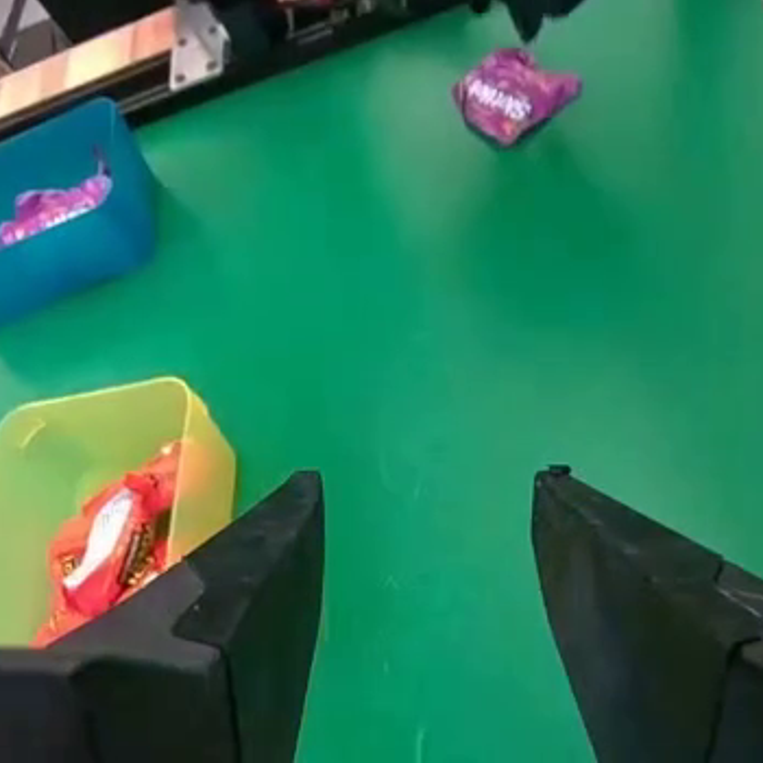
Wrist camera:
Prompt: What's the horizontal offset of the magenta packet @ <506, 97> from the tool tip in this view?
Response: 0.085 m right, roughly.

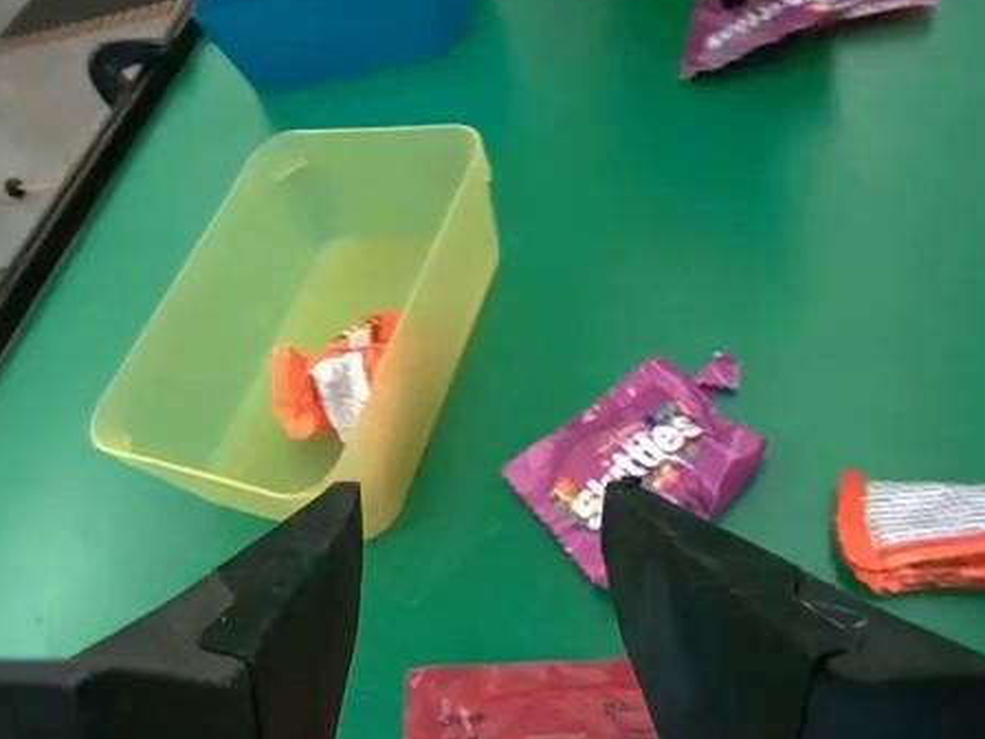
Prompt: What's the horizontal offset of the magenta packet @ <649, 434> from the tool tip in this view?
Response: 0.076 m right, roughly.

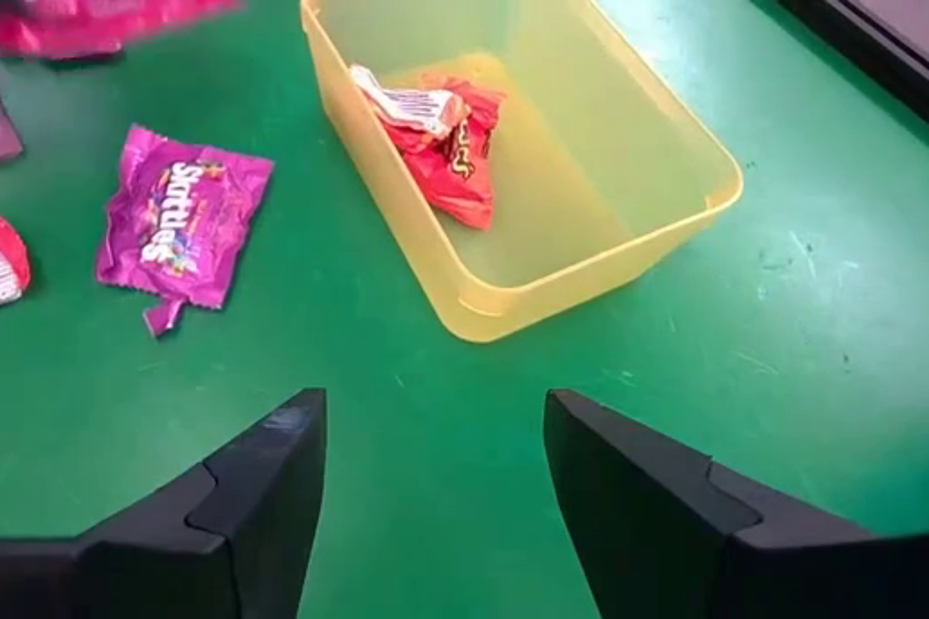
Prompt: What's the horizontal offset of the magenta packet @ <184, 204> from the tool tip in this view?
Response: 0.108 m left, roughly.

